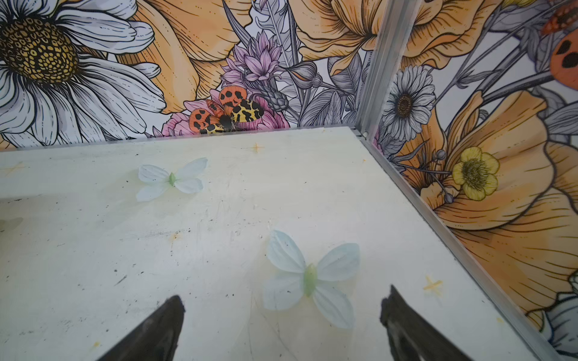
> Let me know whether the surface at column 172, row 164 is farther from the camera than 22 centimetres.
yep
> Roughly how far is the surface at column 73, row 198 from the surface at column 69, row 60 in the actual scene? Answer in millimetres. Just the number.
209
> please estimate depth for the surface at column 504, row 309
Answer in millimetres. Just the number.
192
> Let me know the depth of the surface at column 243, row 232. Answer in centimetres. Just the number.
24.2
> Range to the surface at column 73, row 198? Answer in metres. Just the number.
0.275
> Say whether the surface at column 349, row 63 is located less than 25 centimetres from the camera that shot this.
nope
